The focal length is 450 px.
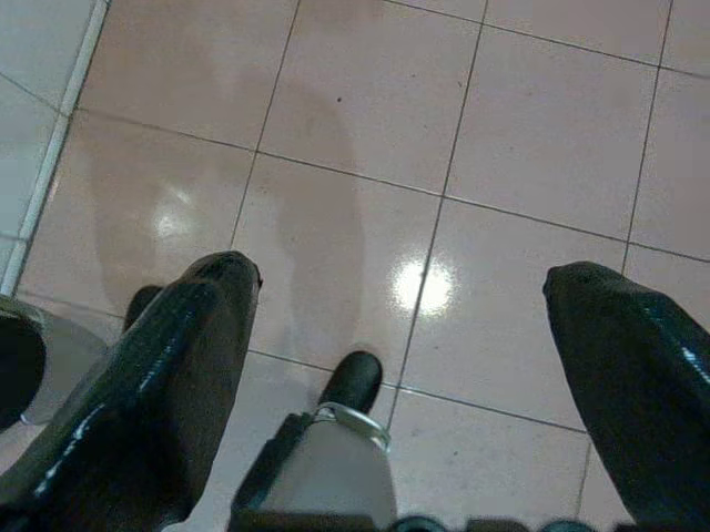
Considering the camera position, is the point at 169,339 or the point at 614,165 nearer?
the point at 169,339

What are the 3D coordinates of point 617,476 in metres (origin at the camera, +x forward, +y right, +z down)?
(0.077, 0.045, 0.036)

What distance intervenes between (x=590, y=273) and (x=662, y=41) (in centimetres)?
86.4

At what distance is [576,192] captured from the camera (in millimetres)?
693

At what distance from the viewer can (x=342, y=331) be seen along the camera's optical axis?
0.654 metres

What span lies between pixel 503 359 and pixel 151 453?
0.657 metres

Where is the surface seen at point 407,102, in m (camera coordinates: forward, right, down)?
(0.691, 0.084, -0.244)

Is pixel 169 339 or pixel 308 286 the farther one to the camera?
pixel 308 286

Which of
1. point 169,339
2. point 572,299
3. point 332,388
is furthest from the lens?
point 332,388

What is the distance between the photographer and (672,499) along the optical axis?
0.214ft

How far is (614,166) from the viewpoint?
70.1 cm

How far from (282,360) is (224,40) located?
0.489m

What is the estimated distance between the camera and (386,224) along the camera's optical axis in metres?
0.672

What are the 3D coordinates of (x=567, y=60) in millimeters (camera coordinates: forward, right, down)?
(714, 341, -320)

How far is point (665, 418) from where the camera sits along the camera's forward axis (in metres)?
0.065

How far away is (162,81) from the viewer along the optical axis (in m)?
0.674

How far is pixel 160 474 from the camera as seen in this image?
0.064m

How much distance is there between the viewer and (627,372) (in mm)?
72

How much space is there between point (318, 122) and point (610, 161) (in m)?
0.458

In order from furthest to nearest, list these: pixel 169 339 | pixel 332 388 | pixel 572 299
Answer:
1. pixel 332 388
2. pixel 572 299
3. pixel 169 339

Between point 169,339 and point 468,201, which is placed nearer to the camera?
point 169,339

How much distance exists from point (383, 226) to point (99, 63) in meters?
0.485
